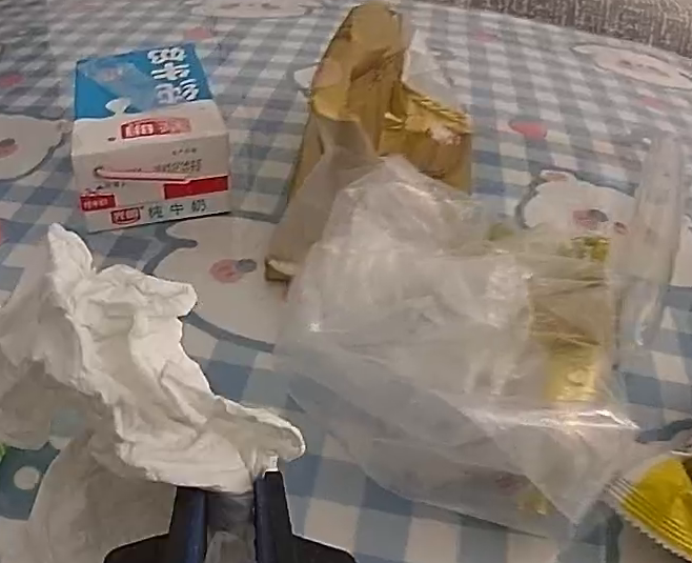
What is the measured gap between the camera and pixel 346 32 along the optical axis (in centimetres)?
23.9

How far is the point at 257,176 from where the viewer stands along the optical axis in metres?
0.305

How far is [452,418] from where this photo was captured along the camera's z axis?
149mm

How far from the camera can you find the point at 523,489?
0.154 metres

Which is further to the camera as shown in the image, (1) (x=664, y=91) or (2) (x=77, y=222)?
(1) (x=664, y=91)

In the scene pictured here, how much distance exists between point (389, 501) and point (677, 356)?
138 mm

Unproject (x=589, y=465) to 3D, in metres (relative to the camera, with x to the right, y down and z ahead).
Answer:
(0.059, 0.041, 0.141)

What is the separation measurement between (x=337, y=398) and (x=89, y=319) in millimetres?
69

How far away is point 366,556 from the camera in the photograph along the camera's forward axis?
0.544ft

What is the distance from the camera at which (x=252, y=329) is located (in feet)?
0.746

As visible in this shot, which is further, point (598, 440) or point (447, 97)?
point (447, 97)

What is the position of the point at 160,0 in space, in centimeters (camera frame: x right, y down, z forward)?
(-15.9, -26.0, 53.7)

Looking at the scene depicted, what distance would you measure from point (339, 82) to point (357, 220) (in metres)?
0.069

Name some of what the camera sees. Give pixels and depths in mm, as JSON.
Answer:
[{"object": "crumpled tissue", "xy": [105, 366], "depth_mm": 103}]

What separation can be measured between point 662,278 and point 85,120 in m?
0.264

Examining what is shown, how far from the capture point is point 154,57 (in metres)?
0.310

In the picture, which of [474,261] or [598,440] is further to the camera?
[474,261]

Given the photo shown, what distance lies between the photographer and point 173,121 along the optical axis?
26.0 cm
